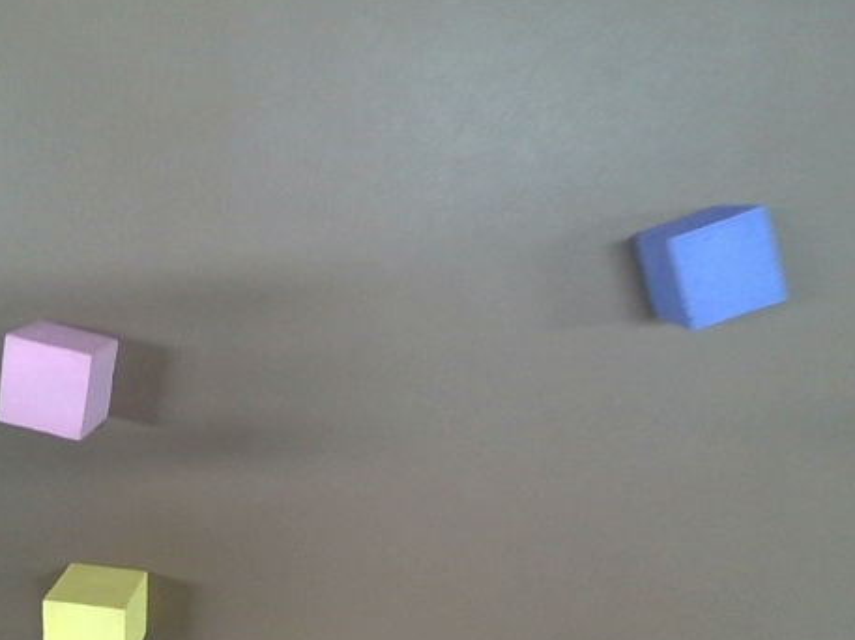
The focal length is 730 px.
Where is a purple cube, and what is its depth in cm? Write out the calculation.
Location: (711, 266)
Endpoints: (695, 214), (727, 320)
Size in the image = sqrt((727 - 695)^2 + (320 - 214)^2) = 111 px
Actual size: about 7.0 cm
Depth = focal length * actual size / size in the image = 730 * 7.0 / 111 = 46.0 cm
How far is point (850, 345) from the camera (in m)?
0.509
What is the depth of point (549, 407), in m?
0.535
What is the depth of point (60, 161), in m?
0.499
